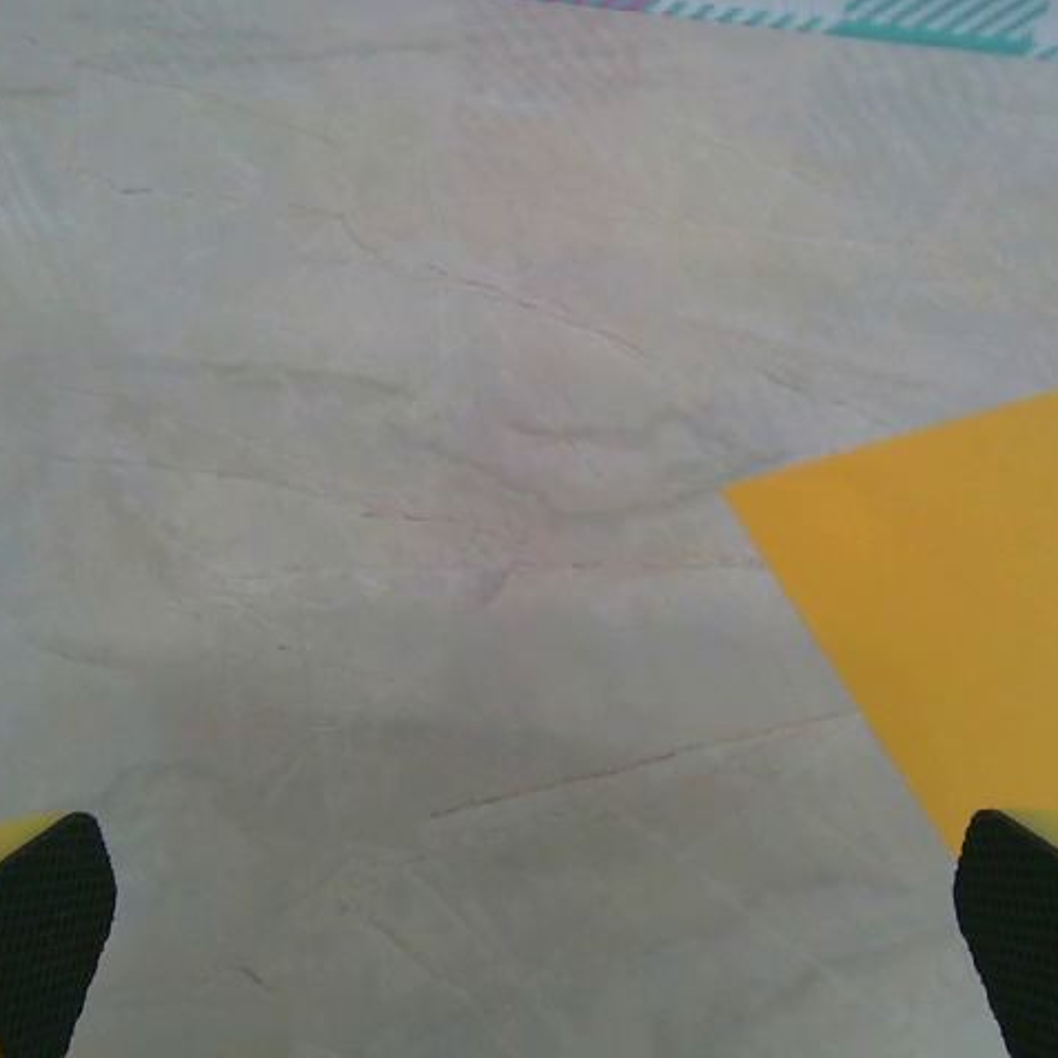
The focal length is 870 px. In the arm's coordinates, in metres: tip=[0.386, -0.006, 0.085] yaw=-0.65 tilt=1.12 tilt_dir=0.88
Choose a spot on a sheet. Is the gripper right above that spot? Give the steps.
Sheet: pixel (1036, 593)
Where the gripper would land: (493, 985)
Error right in the image ≈ 0.128 m
Error up in the image ≈ 0.083 m
Image right, in the arm's axes = (cos(yaw), sin(yaw)) = (cos(-0.65), sin(-0.65)) = (0.796, -0.605)
Image up, in the arm's axes = (-sin(yaw), cos(yaw)) = (0.605, 0.796)
Move = error right · image right + error up · image up = 0.128 · (0.796, -0.605) + 0.083 · (0.605, 0.796) = (0.152, -0.011) m
Target = tip + move = (0.386, -0.006) + (0.152, -0.011) = (0.538, -0.017) m
Length of the move = √(0.152² + (-0.011)²) = 0.152 m
Lined up (within 0.02 m)? 0.152 ≥ 0.02, so no
